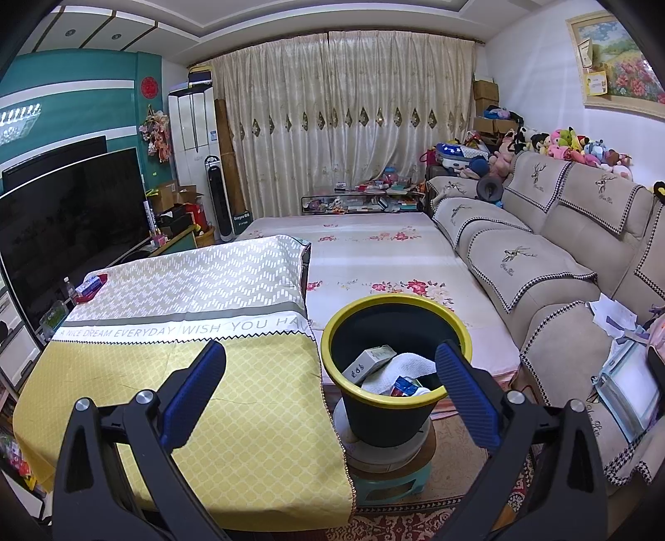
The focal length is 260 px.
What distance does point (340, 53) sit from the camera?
196.8 cm

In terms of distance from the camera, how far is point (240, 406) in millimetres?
232

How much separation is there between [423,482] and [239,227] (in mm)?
2743

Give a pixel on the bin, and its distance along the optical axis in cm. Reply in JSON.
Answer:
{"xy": [395, 400], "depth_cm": 26.9}

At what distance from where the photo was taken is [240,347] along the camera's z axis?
1.016 feet

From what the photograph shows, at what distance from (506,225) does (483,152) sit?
1011 mm

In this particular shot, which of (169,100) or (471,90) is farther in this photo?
(471,90)

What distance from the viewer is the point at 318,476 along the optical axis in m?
0.17

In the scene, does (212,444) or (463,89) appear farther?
(463,89)

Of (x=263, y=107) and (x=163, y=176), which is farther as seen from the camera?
(x=263, y=107)

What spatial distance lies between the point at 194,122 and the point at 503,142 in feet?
9.77

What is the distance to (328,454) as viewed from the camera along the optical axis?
189 mm

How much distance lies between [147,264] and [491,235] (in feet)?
4.82

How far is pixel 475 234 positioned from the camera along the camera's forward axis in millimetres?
1267

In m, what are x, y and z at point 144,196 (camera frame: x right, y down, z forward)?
(-1.576, -0.643, 1.678)

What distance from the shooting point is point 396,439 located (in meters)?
0.39

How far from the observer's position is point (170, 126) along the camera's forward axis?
6.206ft

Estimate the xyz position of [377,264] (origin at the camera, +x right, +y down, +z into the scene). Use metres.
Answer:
(0.286, -0.044, 1.532)
